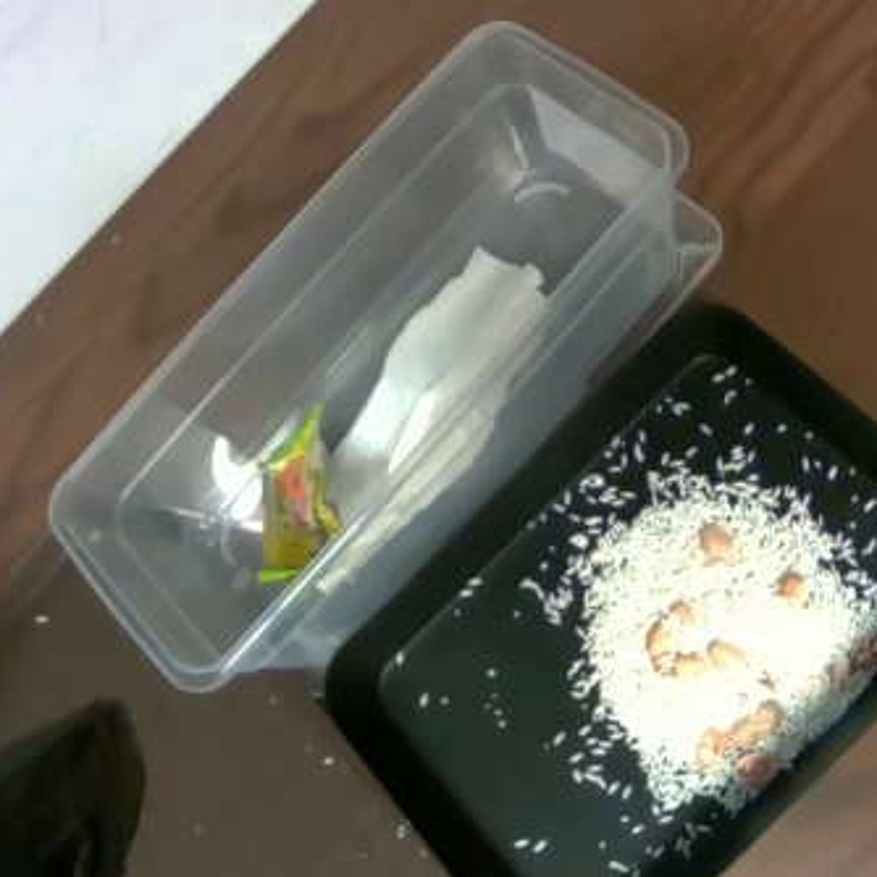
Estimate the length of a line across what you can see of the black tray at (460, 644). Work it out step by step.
Real span ≈ 28.6 cm
Edge pixels: (436, 853), (869, 421)
Span in pixels = √((869 - 436)² + (853 - 421)²) = 612 px
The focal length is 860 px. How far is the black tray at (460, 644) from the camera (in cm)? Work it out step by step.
Depth = focal length × real span / span in pixels = 860 × 28.6 / 612 = 40.2 cm
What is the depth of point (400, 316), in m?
0.468
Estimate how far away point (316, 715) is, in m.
0.438
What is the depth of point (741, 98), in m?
0.477
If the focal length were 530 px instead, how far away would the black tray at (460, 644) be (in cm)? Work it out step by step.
Depth = focal length × real span / span in pixels = 530 × 28.6 / 612 = 24.8 cm
